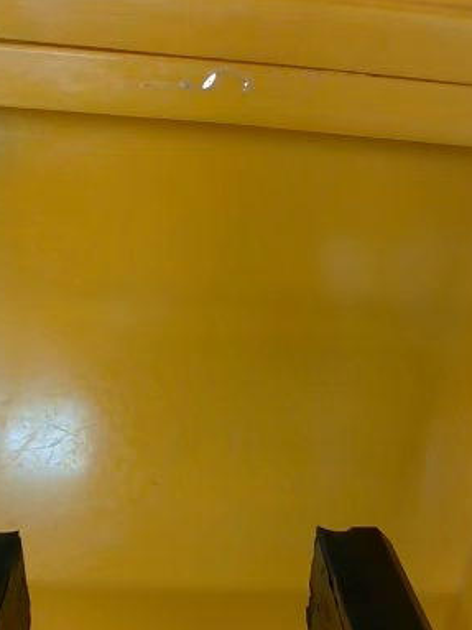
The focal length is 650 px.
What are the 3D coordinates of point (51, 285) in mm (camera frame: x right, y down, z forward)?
(-70, -11, 240)

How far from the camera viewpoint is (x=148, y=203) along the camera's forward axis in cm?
23.1

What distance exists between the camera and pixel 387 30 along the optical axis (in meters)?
0.153

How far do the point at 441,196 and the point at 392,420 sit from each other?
100 millimetres

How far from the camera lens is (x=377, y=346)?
10.70 inches

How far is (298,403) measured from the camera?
0.917ft

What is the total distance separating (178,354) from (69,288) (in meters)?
0.051

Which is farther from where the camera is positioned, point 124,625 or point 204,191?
point 124,625

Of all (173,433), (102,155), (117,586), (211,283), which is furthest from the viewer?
(117,586)

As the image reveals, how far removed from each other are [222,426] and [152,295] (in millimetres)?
68

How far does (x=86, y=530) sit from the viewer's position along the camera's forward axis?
0.973ft

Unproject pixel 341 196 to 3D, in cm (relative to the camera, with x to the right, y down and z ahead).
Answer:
(3.9, -4.4, 24.0)

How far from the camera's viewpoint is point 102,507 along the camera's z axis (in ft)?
0.958

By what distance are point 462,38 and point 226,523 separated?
0.746 feet

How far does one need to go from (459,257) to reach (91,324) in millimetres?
145

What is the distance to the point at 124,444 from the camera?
0.278m

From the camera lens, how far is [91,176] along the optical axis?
0.223 metres

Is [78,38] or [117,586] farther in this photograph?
[117,586]

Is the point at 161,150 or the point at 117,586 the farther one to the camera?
the point at 117,586

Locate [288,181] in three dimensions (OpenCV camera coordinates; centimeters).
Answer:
(1.9, -4.9, 23.4)

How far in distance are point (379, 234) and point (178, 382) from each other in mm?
98

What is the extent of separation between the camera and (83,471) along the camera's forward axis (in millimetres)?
281

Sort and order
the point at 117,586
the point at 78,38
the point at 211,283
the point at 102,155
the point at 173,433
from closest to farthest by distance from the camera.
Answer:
the point at 78,38
the point at 102,155
the point at 211,283
the point at 173,433
the point at 117,586
